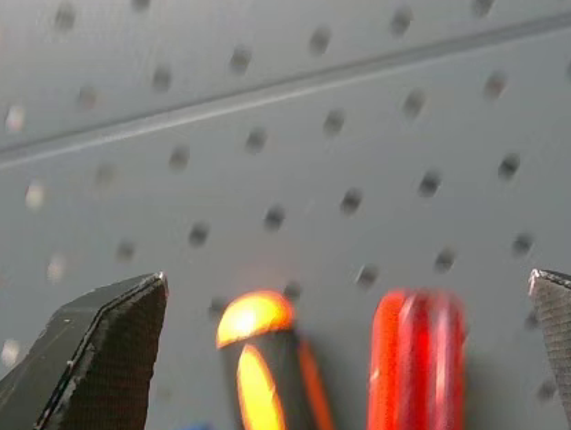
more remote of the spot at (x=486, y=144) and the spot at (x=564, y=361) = the spot at (x=486, y=144)
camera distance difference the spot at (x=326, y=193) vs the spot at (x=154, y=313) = 101 millimeters
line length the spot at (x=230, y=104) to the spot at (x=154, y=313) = 116 millimeters
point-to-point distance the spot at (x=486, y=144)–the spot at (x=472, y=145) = 5 millimeters
